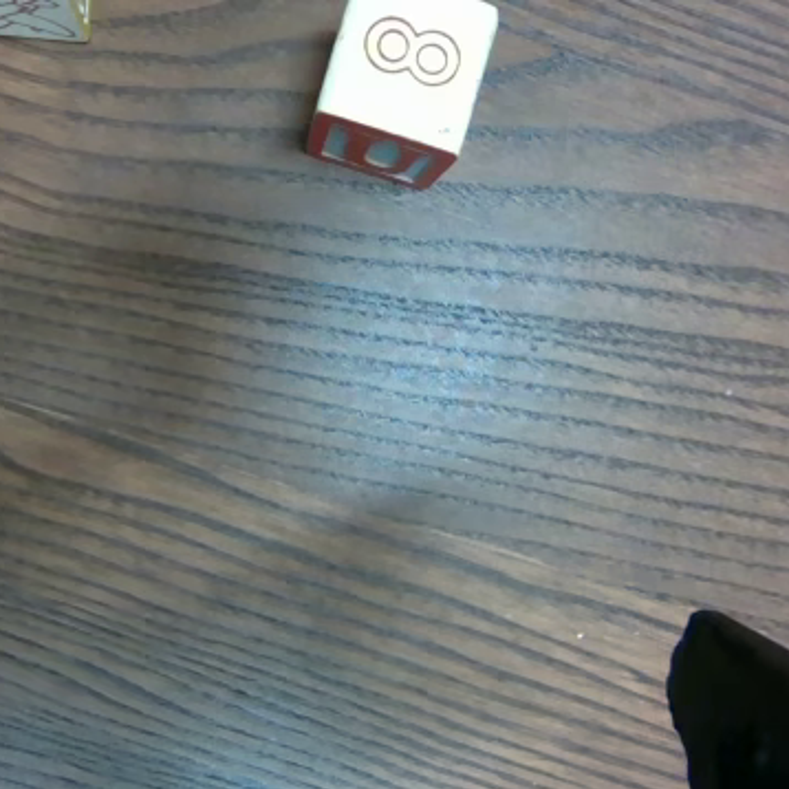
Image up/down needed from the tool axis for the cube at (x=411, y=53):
up
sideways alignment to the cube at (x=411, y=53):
right 2.5 cm
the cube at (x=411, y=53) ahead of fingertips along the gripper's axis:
8.7 cm
